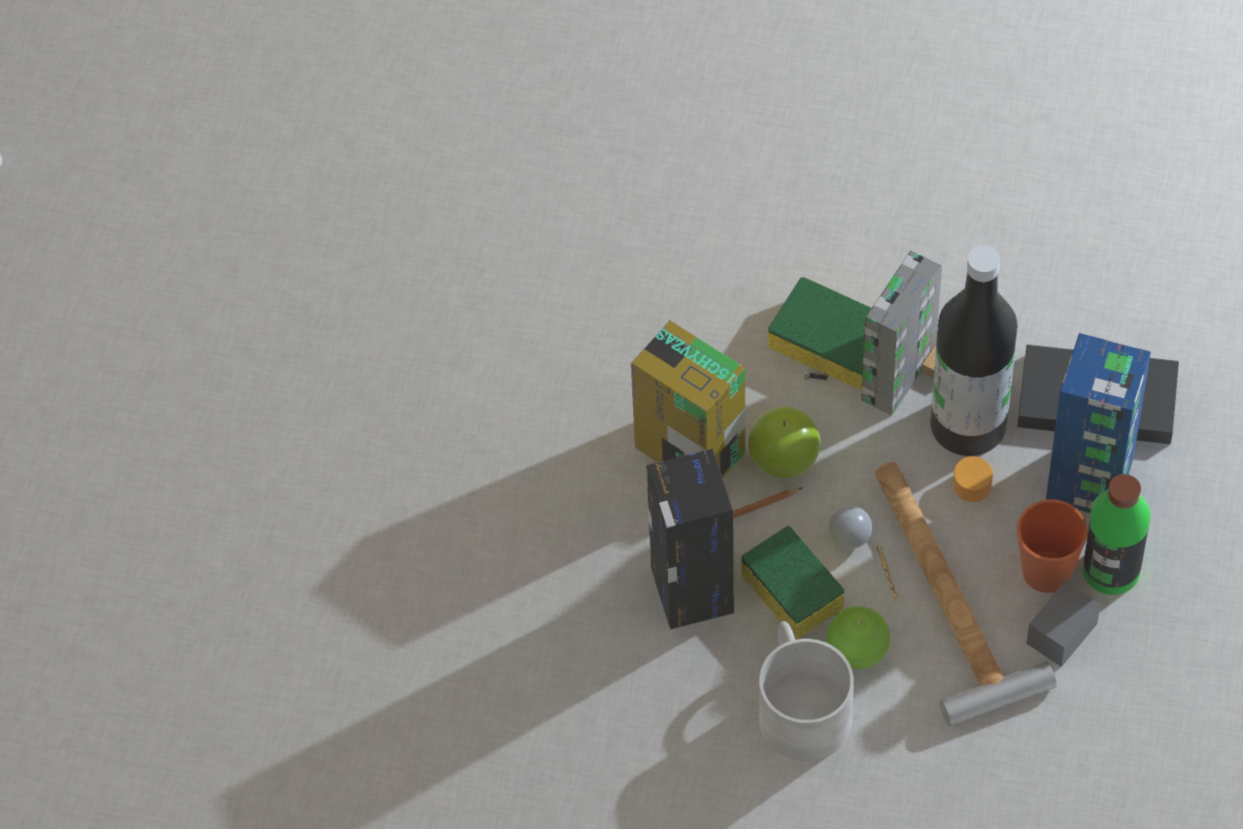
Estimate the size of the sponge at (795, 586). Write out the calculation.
Physical size ≈ 9.8 cm
Edge pixels: (759, 544), (825, 620)
Apparent size = sqrt((825 - 759)^2 + (620 - 544)^2) = 101 px
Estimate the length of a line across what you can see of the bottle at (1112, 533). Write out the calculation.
Physical size ≈ 5.5 cm
Edge pixels: (1089, 529), (1146, 539)
Apparent size = sqrt((1146 - 1089)^2 + (539 - 529)^2) = 58 px
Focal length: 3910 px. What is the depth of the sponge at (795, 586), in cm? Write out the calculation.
Distance from the camera = focal length * physical size / apparent size = 3910 * 9.8 / 101 = 379.4 cm
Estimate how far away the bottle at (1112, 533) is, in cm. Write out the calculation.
Distance from the camera = focal length * physical size / apparent size = 3910 * 5.5 / 58 = 370.8 cm
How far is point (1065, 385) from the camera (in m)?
3.67
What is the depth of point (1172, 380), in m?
3.89
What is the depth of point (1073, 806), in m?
3.68
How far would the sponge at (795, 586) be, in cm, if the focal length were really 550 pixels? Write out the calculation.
Distance from the camera = focal length * physical size / apparent size = 550 * 9.8 / 101 = 53.4 cm
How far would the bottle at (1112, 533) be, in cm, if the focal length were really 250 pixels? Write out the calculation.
Distance from the camera = focal length * physical size / apparent size = 250 * 5.5 / 58 = 23.7 cm
